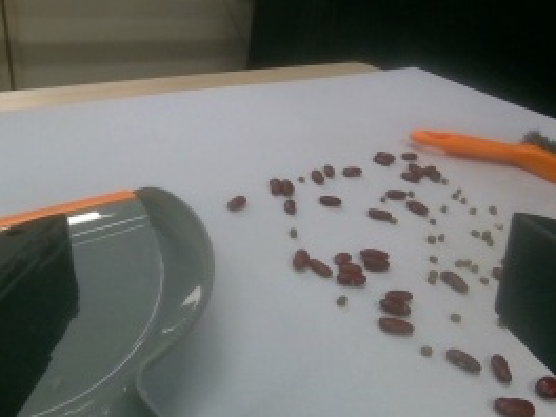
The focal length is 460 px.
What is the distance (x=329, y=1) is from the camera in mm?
1388

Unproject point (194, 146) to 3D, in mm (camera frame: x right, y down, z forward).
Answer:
(-67, -50, 361)

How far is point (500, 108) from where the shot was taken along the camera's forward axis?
0.60 meters

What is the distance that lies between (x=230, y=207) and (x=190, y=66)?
1492 millimetres

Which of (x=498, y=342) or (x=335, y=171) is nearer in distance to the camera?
(x=498, y=342)

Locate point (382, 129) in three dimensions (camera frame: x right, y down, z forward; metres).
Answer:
(0.102, -0.079, 0.463)

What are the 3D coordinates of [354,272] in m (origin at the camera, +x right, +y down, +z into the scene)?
(0.042, 0.036, 0.259)

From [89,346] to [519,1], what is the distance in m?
1.02

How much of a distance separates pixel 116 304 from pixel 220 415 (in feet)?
0.24

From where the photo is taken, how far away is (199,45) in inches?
64.66

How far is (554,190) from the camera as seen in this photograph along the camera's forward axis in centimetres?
40.7

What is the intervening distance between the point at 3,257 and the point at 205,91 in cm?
41.8

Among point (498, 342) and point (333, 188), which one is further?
point (333, 188)

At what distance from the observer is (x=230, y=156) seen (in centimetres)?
35.6

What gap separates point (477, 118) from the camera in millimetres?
547

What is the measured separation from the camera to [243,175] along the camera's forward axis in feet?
1.09

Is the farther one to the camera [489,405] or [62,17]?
[62,17]

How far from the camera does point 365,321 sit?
23.1 cm

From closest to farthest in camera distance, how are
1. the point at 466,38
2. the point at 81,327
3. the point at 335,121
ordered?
the point at 81,327 < the point at 335,121 < the point at 466,38

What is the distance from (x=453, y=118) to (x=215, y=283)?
15.82 inches

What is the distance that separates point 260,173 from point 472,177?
18.8 cm

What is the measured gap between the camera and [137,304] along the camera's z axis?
0.21 meters

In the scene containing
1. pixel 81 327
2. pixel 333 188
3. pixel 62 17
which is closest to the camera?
pixel 81 327
